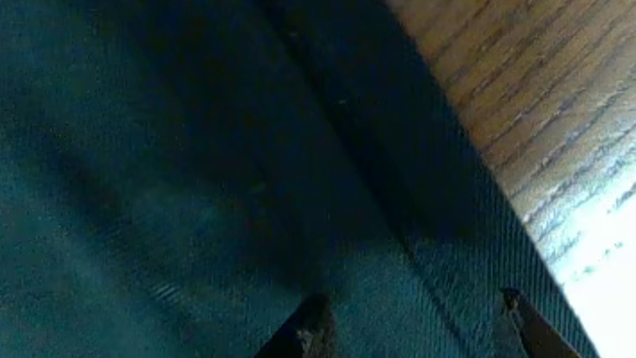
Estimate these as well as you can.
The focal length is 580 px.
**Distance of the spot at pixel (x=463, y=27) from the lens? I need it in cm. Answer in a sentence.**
The spot at pixel (x=463, y=27) lies at roughly 8.8 cm from the camera.

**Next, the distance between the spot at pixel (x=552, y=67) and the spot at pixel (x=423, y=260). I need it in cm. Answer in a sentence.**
The direct distance between the spot at pixel (x=552, y=67) and the spot at pixel (x=423, y=260) works out to 4.2 cm.

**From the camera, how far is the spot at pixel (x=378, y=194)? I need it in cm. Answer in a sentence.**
From the viewpoint of this photo, the spot at pixel (x=378, y=194) is 10.3 cm away.

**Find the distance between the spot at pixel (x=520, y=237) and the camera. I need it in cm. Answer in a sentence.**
The camera is separated from the spot at pixel (x=520, y=237) by 9.9 cm.

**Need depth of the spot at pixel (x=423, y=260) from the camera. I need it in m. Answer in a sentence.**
The spot at pixel (x=423, y=260) appears at a camera distance of 0.106 m.

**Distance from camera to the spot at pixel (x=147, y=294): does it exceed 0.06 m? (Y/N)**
Y.

